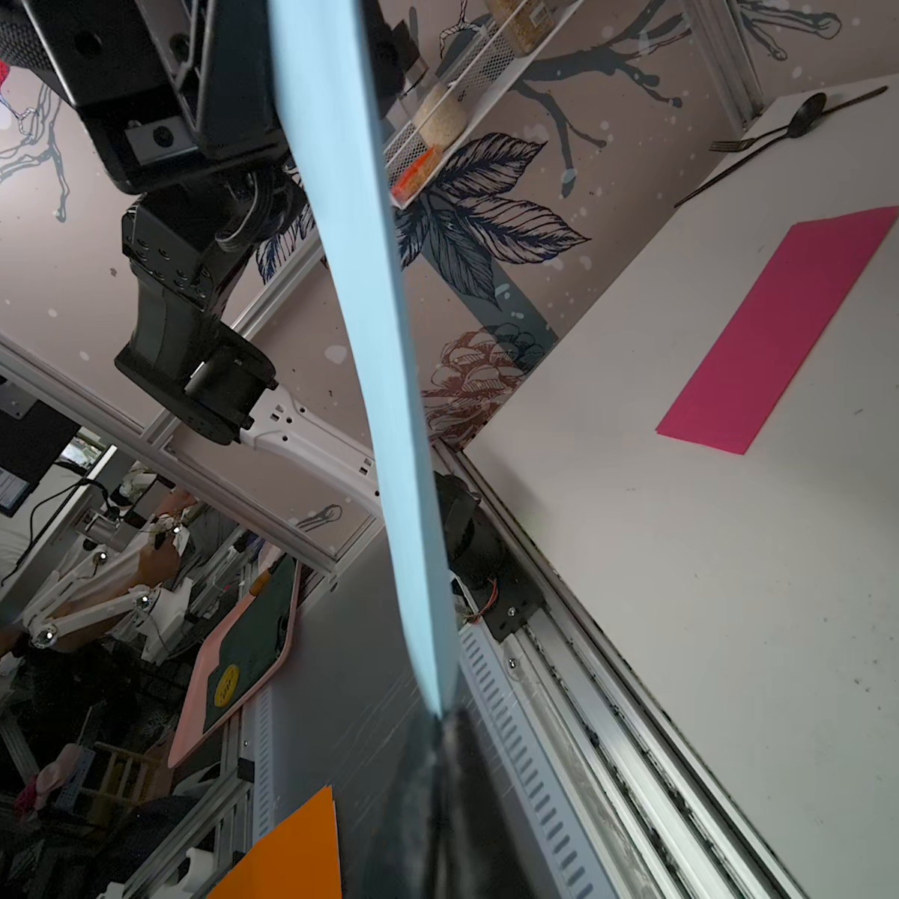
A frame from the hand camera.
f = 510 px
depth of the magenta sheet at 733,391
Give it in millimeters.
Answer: The depth is 532 mm.
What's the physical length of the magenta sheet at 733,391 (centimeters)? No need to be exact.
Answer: close to 30 cm
